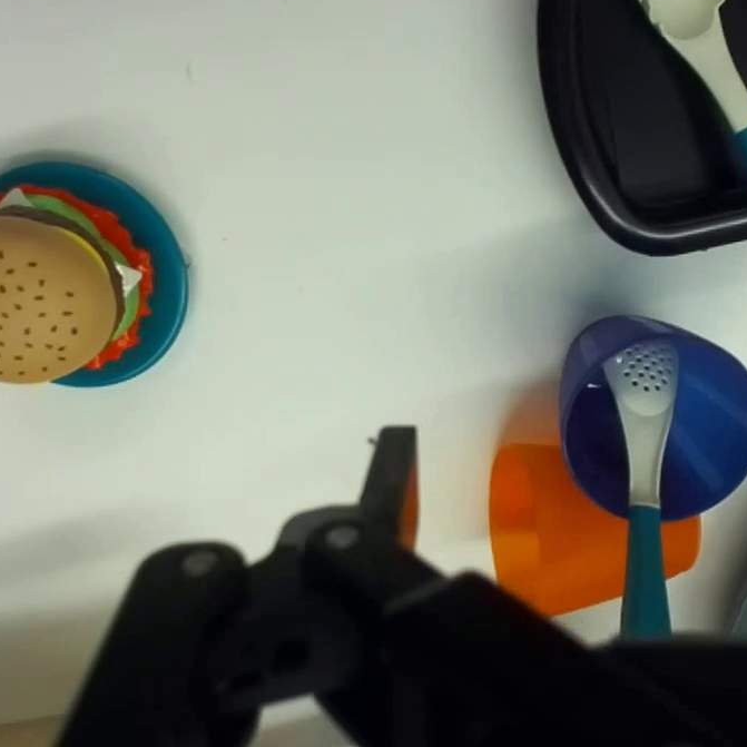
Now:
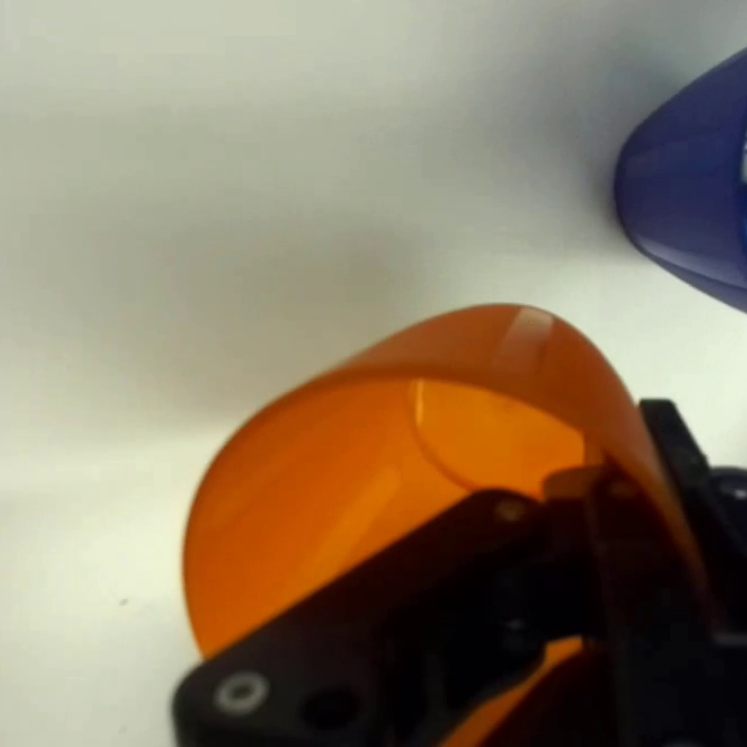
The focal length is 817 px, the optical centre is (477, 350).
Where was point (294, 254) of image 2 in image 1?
[374, 445]
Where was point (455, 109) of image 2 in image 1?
[454, 352]
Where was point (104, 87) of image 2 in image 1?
[263, 380]
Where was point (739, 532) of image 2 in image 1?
on the gripper
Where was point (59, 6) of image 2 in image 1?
[235, 347]
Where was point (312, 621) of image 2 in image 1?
on the gripper
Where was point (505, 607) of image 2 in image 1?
on the gripper
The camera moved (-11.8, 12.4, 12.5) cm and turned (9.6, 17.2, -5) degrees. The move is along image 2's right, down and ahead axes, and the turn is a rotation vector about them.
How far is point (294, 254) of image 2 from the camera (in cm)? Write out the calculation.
Same point in image 1: (374, 445)
Lens distortion: small
With the camera's turn undone = (374, 445) rotated by (-9.6, -17.2, 5) degrees = (82, 582)
Shift in y = 582 − 254 = 328 px
Pixels from centre = 582 − 350 = 232 px
Depth = (focal length × move down − pixels from centre × move ahead) / shift = (817 × 12.4 − 232 × 12.5) / 328 = (10130.8 − 2900) / 328 = 7230.8 / 328 = 22.0 cm
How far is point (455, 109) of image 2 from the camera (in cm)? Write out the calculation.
Same point in image 1: (454, 352)
Lens distortion: small
With the camera's turn undone = (454, 352) rotated by (-9.6, -17.2, 5) degrees = (190, 482)
Shift in y = 482 − 109 = 373 px
Pixels from centre = 482 − 350 = 132 px
Depth = (focal length × move down − pixels from centre × move ahead) / shift = (817 × 12.4 − 132 × 12.5) / 373 = (10130.8 − 1650) / 373 = 8480.8 / 373 = 22.7 cm
